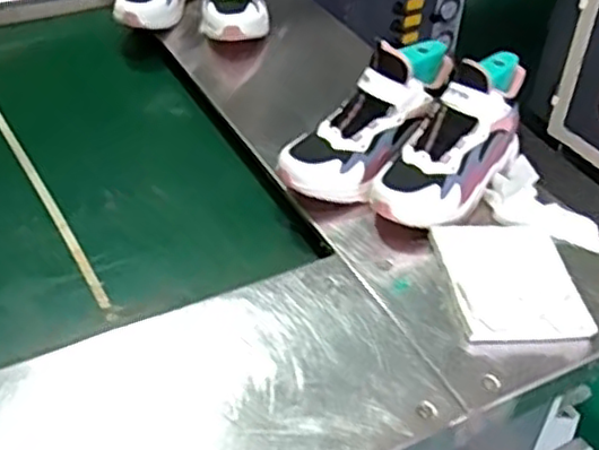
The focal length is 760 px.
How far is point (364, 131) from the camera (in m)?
0.849
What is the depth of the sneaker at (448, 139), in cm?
88.4
